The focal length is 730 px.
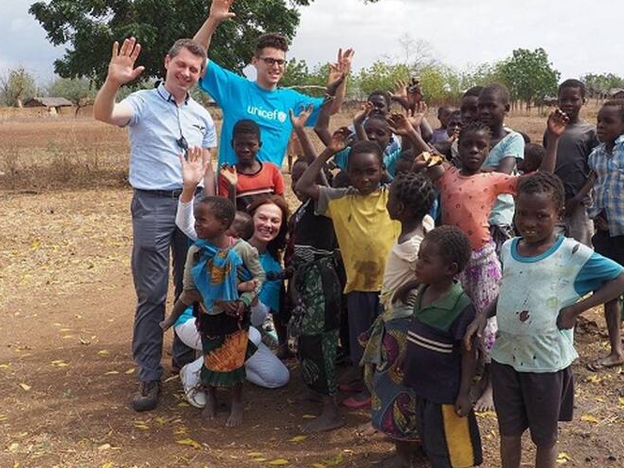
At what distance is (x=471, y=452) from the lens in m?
3.07

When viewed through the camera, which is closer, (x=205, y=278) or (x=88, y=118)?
(x=205, y=278)

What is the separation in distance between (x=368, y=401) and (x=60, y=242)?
6.27 m

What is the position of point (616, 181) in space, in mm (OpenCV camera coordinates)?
(1931, -335, 4562)

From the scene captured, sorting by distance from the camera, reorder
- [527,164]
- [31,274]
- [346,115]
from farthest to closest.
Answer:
[346,115] → [31,274] → [527,164]

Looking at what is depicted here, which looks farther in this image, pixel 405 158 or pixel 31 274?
pixel 31 274

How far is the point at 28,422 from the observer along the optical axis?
430 centimetres

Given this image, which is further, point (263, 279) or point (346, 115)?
point (346, 115)

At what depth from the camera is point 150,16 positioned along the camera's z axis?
13.9 metres

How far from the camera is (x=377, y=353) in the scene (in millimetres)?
3499

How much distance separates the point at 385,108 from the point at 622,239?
179 cm

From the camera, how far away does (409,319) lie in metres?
3.35

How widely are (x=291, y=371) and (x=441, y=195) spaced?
1.72 meters

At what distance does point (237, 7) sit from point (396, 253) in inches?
487

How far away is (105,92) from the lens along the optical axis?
3825 millimetres

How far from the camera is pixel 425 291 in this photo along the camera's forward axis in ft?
10.3

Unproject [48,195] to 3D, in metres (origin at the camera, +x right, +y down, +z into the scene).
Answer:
(-4.86, -0.70, 13.79)

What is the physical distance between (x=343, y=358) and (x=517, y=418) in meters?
1.60

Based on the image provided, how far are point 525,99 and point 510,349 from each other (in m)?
58.2

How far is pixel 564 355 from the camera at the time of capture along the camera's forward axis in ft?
9.23

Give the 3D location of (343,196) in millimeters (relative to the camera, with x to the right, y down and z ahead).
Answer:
(165, -192, 3750)

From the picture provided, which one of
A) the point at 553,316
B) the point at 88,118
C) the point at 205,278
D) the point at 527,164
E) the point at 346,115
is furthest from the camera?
the point at 88,118

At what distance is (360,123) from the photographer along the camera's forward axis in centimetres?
453
